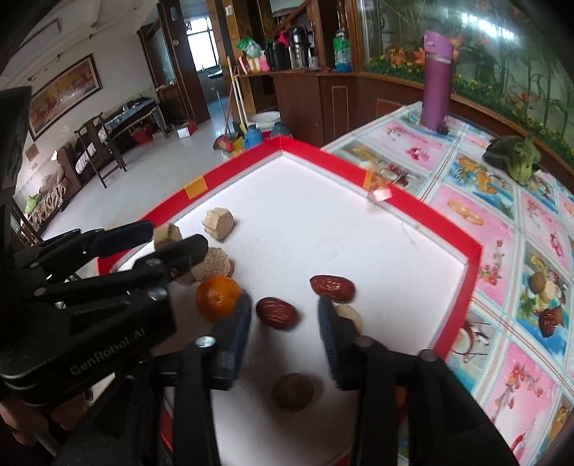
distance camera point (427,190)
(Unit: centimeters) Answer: 22.6
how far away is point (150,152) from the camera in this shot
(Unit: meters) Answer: 2.547
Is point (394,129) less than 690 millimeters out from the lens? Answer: Yes
